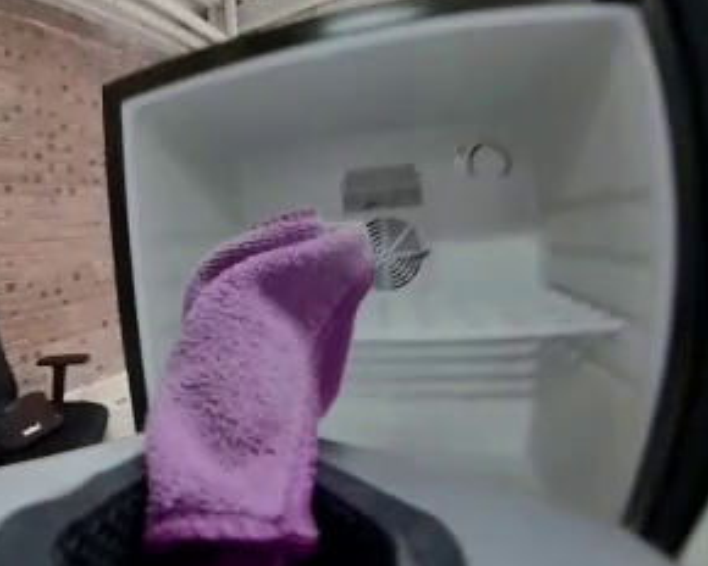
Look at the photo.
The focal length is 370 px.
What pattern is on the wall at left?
Brick with dark spots
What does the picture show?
A purple cloth is held up in front of an open, empty fridge, with a brick wall and an office chair off to the left.
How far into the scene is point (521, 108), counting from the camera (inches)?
14.0
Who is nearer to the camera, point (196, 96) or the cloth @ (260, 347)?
cloth @ (260, 347)
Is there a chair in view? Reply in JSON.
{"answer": "yes"}
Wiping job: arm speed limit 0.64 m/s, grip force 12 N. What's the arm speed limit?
0.64 m/s
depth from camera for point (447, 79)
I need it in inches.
10.7
